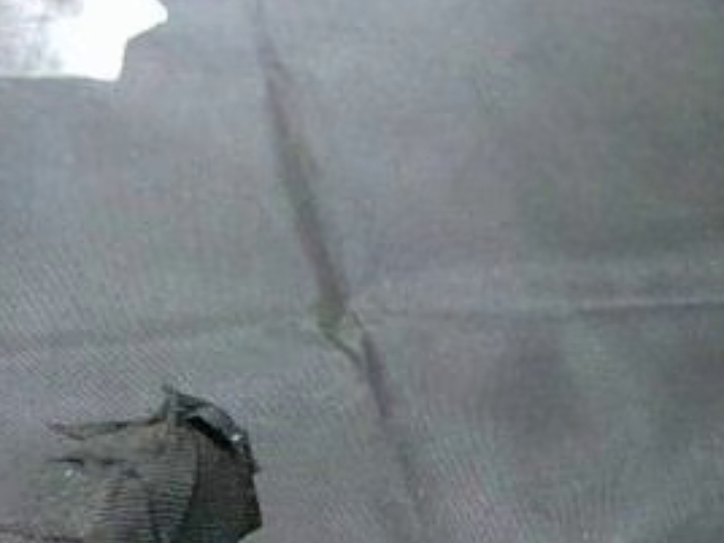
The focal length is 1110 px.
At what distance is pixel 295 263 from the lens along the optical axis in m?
0.202

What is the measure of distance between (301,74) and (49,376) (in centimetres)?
9.7

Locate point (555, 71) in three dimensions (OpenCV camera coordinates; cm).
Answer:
(4.6, -4.8, 26.0)

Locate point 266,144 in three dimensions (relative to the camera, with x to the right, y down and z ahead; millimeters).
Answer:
(-19, -25, 226)

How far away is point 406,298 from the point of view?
0.649 feet

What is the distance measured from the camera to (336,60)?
25.2 centimetres

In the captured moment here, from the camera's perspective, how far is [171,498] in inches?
3.31

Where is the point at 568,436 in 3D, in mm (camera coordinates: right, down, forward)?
(34, 27, 177)

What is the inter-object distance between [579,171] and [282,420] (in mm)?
92

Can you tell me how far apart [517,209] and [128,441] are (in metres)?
0.143

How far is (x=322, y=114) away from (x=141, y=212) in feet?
0.159

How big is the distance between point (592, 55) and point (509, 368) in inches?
4.36

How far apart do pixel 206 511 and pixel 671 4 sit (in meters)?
0.242

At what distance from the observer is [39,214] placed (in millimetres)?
205

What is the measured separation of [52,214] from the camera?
20.5 centimetres

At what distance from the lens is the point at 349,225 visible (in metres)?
0.211

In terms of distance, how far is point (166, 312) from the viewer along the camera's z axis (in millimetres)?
191

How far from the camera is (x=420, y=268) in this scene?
204mm
